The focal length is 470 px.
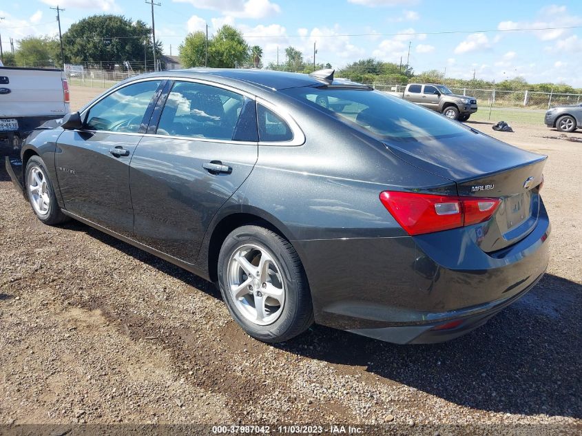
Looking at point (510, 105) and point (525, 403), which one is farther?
point (510, 105)

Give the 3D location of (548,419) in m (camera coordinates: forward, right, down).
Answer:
(2.42, 1.33, 1.04)

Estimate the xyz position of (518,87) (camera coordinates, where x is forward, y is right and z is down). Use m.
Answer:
(47.06, 22.90, -13.11)

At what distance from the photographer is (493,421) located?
2402mm

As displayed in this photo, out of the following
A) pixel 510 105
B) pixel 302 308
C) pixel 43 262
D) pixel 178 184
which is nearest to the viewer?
pixel 302 308

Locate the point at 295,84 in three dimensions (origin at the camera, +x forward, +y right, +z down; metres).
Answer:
(3.26, 0.03, -0.93)

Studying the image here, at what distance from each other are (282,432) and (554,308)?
2500 mm

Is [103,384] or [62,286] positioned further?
[62,286]

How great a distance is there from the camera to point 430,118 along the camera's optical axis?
11.2ft

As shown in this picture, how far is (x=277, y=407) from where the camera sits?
2.46 meters

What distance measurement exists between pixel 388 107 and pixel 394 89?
36322 millimetres

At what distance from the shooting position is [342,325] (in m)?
2.61

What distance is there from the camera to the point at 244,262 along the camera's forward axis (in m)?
2.98

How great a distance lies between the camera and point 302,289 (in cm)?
267

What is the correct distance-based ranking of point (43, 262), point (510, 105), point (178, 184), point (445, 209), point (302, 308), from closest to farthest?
point (445, 209), point (302, 308), point (178, 184), point (43, 262), point (510, 105)

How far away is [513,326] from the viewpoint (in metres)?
3.34

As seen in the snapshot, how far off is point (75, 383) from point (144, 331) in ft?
1.97

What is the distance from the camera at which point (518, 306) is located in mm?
3650

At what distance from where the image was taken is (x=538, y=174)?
9.61 ft

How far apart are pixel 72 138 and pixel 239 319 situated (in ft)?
8.09

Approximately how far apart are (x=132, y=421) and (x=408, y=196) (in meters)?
1.76

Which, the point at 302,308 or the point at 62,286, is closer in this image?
the point at 302,308

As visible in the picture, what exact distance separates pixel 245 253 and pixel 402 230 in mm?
1098
